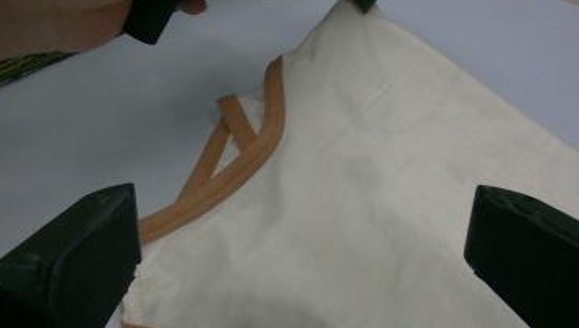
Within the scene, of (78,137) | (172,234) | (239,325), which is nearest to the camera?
(239,325)

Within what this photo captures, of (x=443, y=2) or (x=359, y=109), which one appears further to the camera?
(x=443, y=2)

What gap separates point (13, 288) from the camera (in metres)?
0.053

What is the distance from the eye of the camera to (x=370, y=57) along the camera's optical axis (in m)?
0.237

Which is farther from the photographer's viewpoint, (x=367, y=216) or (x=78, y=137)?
(x=78, y=137)

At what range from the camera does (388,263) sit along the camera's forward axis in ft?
0.523

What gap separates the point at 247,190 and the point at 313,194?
0.034 m

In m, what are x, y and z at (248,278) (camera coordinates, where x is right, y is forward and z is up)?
(-0.018, 0.152, -0.050)

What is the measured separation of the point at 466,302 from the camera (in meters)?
0.150

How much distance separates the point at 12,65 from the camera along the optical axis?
227 millimetres

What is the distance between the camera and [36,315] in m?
0.054

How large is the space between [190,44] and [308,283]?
0.197 m

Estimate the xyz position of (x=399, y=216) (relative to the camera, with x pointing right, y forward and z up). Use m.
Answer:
(0.054, 0.176, -0.026)

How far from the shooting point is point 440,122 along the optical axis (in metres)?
0.220

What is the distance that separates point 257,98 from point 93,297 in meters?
0.173

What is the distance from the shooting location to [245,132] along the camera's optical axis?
205mm

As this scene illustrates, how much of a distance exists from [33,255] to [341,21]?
0.206m

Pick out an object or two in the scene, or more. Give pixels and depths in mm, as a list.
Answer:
- tan-brown binding (244, 171): 183 mm
